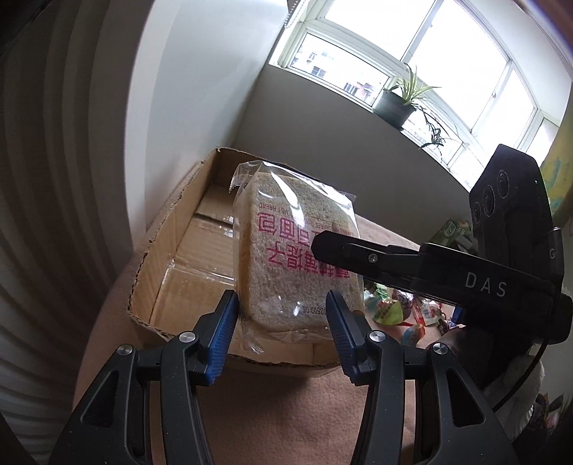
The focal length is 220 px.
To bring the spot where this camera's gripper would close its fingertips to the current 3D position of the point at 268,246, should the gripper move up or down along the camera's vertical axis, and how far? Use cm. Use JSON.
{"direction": "up", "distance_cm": 3.0}

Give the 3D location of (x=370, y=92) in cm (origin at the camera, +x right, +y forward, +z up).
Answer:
(61.2, 119.4, 100.9)

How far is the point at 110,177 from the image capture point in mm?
128

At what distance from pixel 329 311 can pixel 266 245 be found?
0.161 ft

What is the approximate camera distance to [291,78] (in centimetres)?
58.7

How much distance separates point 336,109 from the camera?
0.655 meters

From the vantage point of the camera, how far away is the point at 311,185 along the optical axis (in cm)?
16.1

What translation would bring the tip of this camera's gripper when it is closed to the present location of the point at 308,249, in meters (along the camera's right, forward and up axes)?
(0.016, 0.004, 0.028)

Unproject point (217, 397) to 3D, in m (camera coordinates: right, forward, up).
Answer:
(-0.052, 0.137, -0.128)

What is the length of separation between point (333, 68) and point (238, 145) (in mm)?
986

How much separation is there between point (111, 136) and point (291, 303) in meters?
0.162

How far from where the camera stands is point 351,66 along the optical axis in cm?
108.3

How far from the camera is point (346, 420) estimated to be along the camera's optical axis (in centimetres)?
15.3

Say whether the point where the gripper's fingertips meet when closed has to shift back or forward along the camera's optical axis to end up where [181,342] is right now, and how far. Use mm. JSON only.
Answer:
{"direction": "back", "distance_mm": 60}

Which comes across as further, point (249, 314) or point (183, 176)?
point (183, 176)

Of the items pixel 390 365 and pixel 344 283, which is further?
pixel 344 283

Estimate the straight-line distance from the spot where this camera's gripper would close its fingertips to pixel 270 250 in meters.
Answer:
0.029

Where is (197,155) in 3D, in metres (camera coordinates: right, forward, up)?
(-0.151, 0.355, 0.148)

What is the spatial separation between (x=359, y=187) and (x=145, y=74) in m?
0.876

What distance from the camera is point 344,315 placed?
0.299 ft

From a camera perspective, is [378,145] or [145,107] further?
[378,145]

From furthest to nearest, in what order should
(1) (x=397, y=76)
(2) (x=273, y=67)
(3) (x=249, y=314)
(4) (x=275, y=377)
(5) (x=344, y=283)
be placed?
(1) (x=397, y=76), (2) (x=273, y=67), (4) (x=275, y=377), (5) (x=344, y=283), (3) (x=249, y=314)

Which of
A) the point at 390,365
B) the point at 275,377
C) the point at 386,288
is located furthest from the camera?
the point at 386,288

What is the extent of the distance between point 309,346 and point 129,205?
21.4cm

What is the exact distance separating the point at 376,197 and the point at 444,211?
1.406 ft

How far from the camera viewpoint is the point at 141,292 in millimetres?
125

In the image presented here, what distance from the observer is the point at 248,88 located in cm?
52.8
